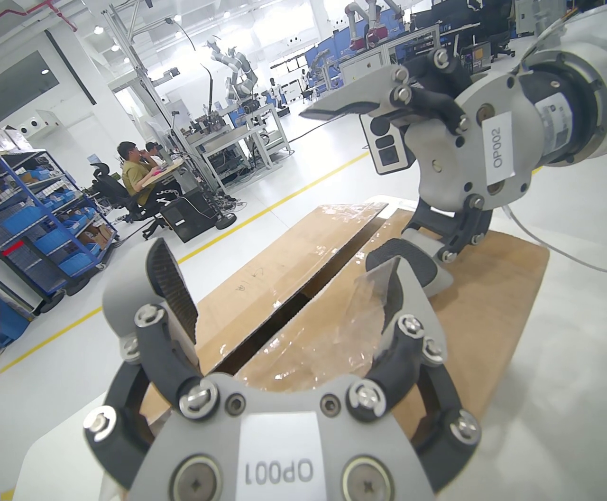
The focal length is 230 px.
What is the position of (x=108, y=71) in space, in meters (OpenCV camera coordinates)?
(-3.766, -3.668, 4.378)

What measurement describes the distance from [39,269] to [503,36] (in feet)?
25.82

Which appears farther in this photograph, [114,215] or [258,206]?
[114,215]

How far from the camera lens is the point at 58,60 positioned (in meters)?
3.57

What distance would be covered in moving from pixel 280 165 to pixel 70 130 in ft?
14.67

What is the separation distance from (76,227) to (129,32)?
8.263 ft

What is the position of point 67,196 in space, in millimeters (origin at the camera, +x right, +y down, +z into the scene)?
(-3218, -737, 3107)

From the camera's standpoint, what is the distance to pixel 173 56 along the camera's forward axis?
187.32 inches

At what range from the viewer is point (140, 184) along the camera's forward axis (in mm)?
2742

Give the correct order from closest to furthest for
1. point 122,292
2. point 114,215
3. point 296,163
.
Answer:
point 122,292 < point 296,163 < point 114,215

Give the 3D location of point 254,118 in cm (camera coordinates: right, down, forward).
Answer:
(-53.9, -206.7, 360.6)

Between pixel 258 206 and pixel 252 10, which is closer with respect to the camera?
pixel 258 206

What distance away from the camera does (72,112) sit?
160.94 inches

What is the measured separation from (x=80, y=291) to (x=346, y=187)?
3.46m

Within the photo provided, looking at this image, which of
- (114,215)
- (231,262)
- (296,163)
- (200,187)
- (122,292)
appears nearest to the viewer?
(122,292)

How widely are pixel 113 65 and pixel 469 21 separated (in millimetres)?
6712

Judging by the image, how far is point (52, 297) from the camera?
2778 millimetres

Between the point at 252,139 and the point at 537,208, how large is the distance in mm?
3393

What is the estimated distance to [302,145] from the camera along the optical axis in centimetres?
401.0

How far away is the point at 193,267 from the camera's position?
6.876 ft

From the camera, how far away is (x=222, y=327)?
203 mm

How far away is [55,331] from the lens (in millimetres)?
2184

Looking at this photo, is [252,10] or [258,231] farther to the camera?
[252,10]
